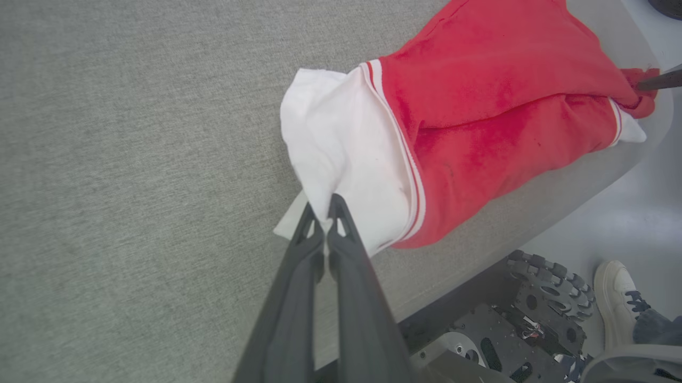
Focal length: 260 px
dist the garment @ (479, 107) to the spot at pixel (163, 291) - 0.25 metres
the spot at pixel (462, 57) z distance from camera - 0.22 metres
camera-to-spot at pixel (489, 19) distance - 0.24 metres
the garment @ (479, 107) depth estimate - 0.21 metres
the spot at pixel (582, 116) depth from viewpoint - 0.23 metres
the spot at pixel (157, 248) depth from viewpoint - 0.15 metres
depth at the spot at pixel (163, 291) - 0.14 metres
